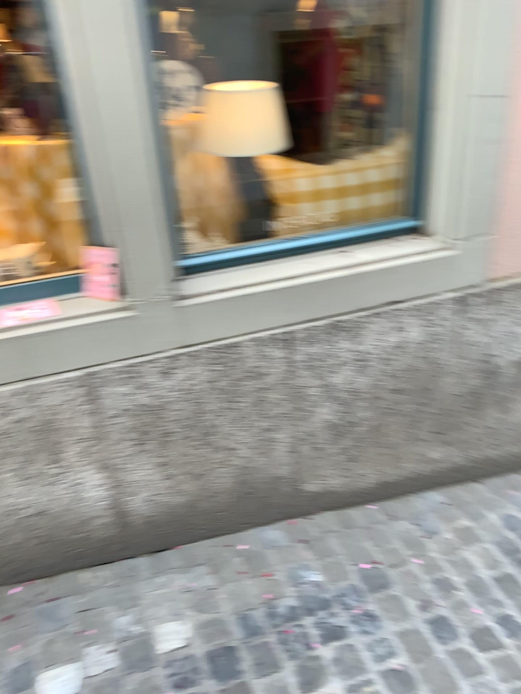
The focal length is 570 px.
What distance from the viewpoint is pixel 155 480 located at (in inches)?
73.5

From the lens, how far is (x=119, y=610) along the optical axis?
5.76ft

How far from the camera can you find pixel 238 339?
176 cm

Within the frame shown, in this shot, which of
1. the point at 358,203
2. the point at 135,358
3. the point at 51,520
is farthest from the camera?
the point at 358,203

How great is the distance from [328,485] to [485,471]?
28.0 inches

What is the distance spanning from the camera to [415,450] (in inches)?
85.6

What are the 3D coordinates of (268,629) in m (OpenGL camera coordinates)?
(0.03, -0.86, -1.71)

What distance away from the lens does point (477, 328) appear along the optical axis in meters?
2.03

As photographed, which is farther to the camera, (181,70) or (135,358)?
(181,70)

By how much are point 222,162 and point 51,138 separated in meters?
0.57

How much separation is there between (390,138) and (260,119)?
538 mm

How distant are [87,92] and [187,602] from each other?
58.8 inches

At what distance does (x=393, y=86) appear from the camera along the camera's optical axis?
1969mm

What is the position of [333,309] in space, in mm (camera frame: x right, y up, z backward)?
(238, 97, -1834)

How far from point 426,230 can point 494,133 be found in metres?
0.38

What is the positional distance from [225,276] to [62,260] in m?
0.56

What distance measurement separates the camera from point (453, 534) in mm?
2080

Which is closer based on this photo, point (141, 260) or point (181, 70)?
point (141, 260)

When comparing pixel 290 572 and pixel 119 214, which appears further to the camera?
pixel 290 572

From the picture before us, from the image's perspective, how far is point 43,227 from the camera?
6.27 feet

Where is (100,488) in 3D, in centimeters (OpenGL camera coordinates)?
(-50, -47, -182)

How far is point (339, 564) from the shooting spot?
6.36 ft

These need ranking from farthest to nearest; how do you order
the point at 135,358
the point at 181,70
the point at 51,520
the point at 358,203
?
1. the point at 181,70
2. the point at 358,203
3. the point at 51,520
4. the point at 135,358
